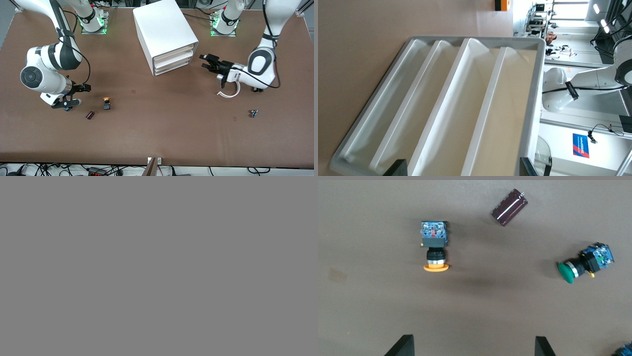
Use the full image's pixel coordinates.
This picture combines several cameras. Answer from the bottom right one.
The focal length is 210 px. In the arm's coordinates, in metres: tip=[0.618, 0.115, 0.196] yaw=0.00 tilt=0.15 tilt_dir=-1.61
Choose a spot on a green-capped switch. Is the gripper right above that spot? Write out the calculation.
Green-capped switch: pixel (582, 263)
Where the gripper would land: (482, 270)
Gap right in the image ~ 0.159 m
Gap up in the image ~ 0.016 m
Image right, in the arm's axes = (cos(yaw), sin(yaw)) = (cos(0.00), sin(0.00)) = (1.000, 0.000)
Image up, in the arm's axes = (-sin(yaw), cos(yaw)) = (0.000, 1.000)
Move = gap right * image right + gap up * image up = 0.159 * (1.000, 0.000) + 0.016 * (0.000, 1.000) = (0.159, 0.016) m
New position = tip + move = (0.618, 0.115) + (0.159, 0.016) = (0.777, 0.131) m
Length of the move = sqrt(0.159**2 + 0.016**2) = 0.160 m
Lined up (within 0.02 m)? 0.160 >= 0.02, so no
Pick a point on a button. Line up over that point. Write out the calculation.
Button: pixel (434, 246)
Where the gripper would land: (482, 270)
Gap right in the image ~ -0.072 m
Gap up in the image ~ 0.047 m
Image right, in the arm's axes = (cos(yaw), sin(yaw)) = (cos(0.00), sin(0.00)) = (1.000, 0.000)
Image up, in the arm's axes = (-sin(yaw), cos(yaw)) = (0.000, 1.000)
Move = gap right * image right + gap up * image up = -0.072 * (1.000, 0.000) + 0.047 * (0.000, 1.000) = (-0.072, 0.047) m
New position = tip + move = (0.618, 0.115) + (-0.072, 0.047) = (0.546, 0.162) m
Length of the move = sqrt((-0.072)**2 + 0.047**2) = 0.086 m
Lined up to begin with (within 0.02 m)? 0.086 >= 0.02, so no
